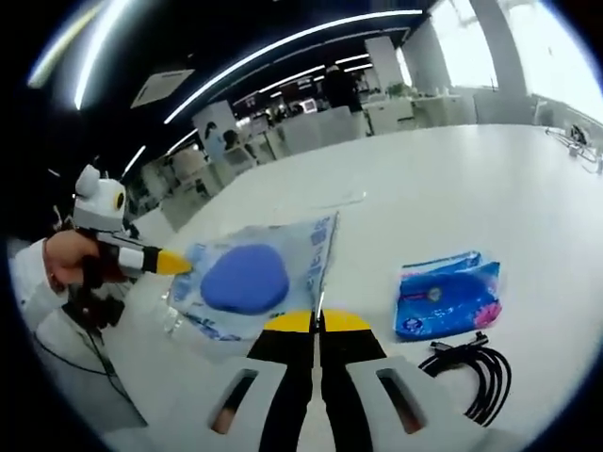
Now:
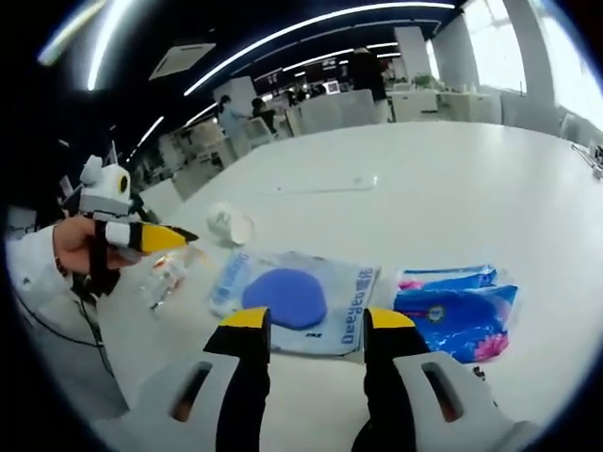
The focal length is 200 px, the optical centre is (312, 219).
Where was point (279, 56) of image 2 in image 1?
[254, 78]
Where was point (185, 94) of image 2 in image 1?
[165, 122]
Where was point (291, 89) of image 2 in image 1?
[268, 111]
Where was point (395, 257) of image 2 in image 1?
[392, 256]
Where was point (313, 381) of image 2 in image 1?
hidden
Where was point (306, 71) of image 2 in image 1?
[282, 91]
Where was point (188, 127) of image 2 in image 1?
[170, 155]
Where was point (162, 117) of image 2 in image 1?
[144, 146]
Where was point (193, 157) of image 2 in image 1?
[177, 185]
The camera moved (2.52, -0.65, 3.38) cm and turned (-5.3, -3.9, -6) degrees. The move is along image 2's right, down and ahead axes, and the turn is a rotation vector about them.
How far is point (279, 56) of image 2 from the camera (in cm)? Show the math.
Same point in image 1: (254, 78)
Lens distortion: too large to triangulate
Depth by eye ≈ 345.5 cm
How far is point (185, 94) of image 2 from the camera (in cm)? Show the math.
Same point in image 1: (165, 122)
Lens distortion: too large to triangulate
Depth by eye ≈ 339.5 cm
